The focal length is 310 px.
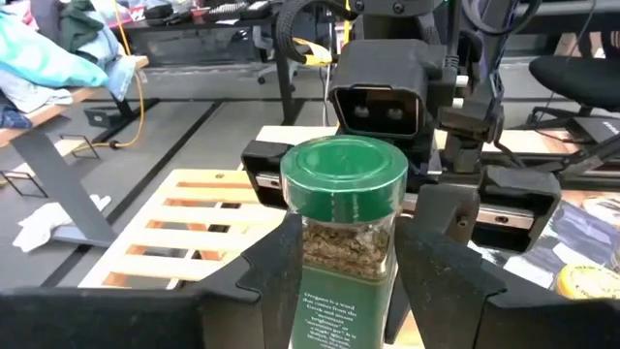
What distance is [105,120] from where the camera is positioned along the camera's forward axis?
2.78 metres

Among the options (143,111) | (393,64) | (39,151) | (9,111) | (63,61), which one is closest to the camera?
(393,64)

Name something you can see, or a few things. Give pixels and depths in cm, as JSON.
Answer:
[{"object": "green-capped jar", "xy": [344, 246], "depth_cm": 10.5}]

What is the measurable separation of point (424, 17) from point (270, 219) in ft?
0.58

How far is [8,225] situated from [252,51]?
8.698 feet

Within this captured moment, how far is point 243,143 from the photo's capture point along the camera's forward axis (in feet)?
7.65

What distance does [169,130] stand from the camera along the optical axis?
2.62 metres

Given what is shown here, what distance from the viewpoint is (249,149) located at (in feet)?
0.68

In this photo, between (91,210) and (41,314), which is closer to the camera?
(41,314)

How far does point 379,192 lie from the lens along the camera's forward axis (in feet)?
0.32

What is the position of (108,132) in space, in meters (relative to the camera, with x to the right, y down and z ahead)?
(-1.764, -0.396, 2.677)

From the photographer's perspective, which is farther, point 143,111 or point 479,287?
point 143,111

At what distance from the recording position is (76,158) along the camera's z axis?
2.35 m

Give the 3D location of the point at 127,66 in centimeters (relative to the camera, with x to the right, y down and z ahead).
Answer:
(-63.9, -38.6, 107.1)

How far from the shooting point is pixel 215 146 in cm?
232.6

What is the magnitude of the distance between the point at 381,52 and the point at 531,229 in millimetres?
123

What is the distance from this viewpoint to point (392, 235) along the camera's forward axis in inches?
4.30

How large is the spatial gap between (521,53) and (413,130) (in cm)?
375.0
